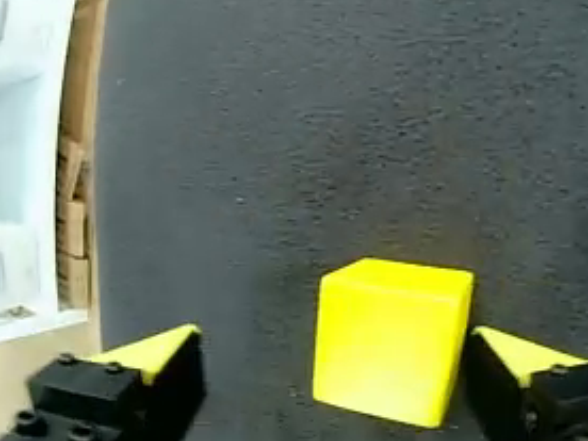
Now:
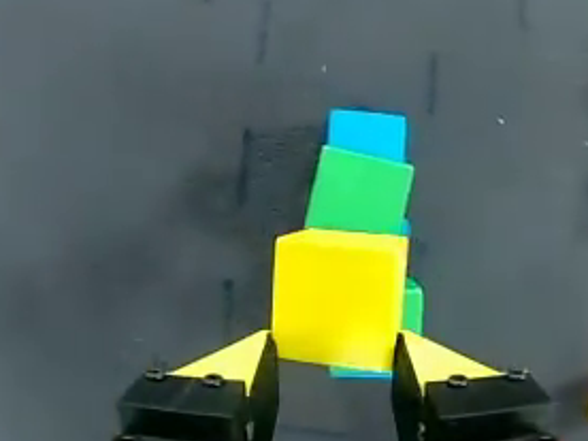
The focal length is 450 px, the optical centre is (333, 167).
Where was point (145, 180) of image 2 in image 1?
[565, 154]
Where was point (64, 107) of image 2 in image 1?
[359, 47]
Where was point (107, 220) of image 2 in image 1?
[493, 243]
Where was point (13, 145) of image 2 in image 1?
[257, 134]
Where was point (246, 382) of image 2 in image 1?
on the gripper
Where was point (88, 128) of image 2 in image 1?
[421, 76]
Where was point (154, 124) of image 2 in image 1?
[559, 49]
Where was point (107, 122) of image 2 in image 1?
[461, 58]
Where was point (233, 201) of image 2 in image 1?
out of view
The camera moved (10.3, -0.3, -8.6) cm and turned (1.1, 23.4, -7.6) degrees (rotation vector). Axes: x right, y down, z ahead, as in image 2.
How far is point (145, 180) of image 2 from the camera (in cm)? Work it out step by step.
Match in image 1: (565, 154)
Lens distortion: too large to triangulate
Depth by eye ≈ 20.2 cm
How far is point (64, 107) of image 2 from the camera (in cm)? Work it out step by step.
Match in image 1: (359, 47)
Lens distortion: too large to triangulate
Depth by eye ≈ 20.4 cm
